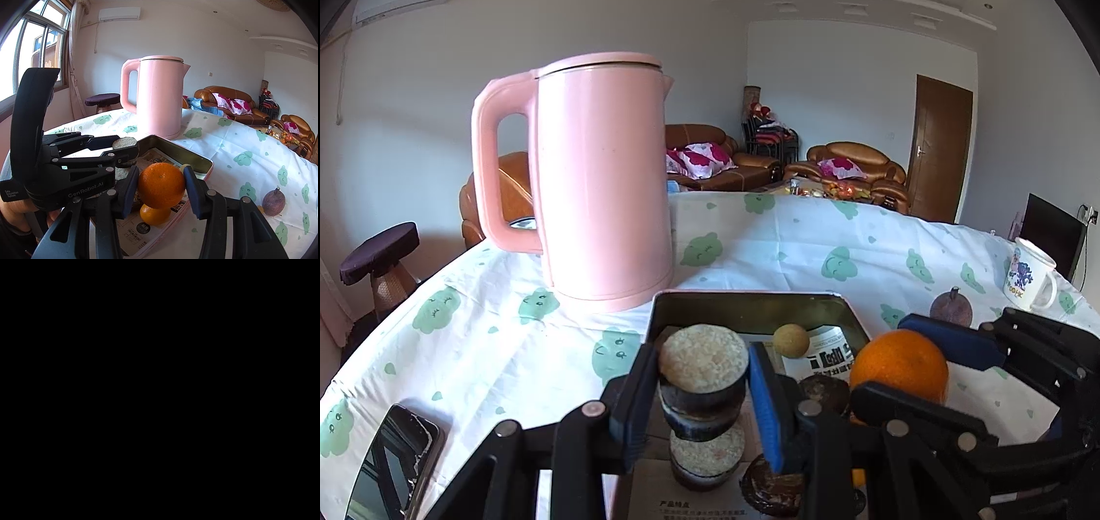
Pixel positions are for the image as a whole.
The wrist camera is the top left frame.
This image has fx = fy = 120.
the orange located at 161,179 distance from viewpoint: 0.100m
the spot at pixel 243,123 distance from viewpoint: 2.053m
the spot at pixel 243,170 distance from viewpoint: 0.240m
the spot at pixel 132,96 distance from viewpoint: 2.321m
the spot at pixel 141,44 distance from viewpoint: 1.854m
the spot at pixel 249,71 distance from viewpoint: 2.588m
